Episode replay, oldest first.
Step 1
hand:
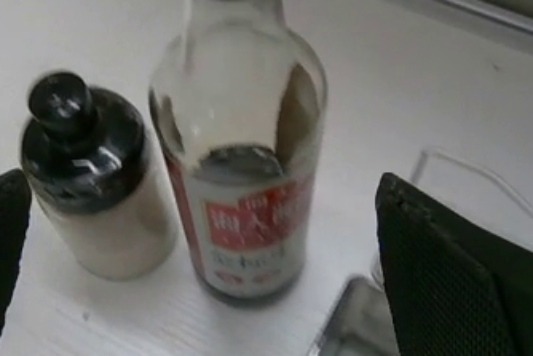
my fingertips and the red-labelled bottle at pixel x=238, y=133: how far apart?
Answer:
~2.4 inches
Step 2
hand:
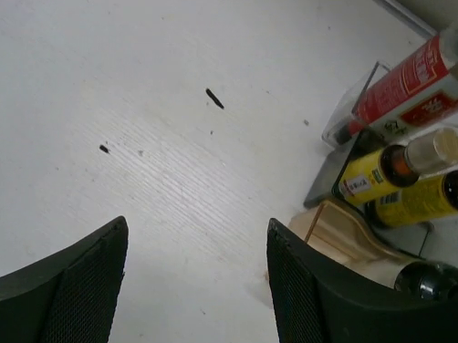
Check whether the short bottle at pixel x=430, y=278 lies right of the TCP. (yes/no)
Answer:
Yes
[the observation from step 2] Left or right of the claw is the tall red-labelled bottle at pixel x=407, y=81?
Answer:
Right
